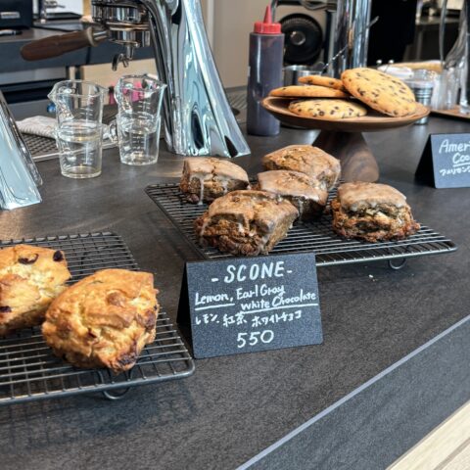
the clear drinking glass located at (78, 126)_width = 5 cm
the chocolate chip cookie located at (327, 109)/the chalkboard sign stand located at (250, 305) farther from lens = the chocolate chip cookie
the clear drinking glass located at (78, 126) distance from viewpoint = 110 cm
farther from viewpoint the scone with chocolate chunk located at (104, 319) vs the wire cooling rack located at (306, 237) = the wire cooling rack
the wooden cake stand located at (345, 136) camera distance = 113 cm
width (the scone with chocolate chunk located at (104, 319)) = 8 cm
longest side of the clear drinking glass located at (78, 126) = 11 cm
